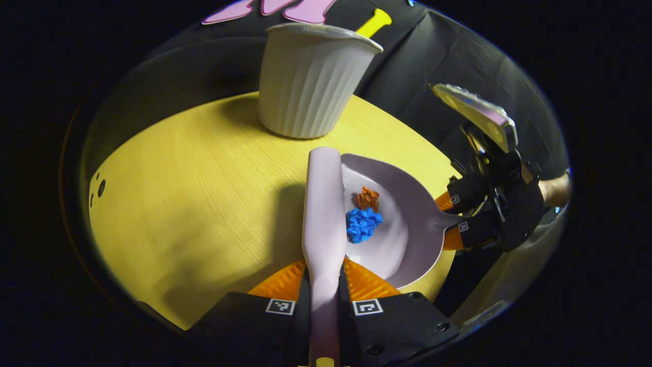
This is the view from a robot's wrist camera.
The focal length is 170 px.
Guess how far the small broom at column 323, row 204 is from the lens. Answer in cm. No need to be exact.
14cm
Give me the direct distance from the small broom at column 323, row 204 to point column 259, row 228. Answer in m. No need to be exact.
0.10m
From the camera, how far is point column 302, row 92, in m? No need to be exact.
0.20m
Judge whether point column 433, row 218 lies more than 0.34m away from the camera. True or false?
False
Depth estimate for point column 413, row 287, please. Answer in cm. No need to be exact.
17cm
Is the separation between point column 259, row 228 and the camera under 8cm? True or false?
False
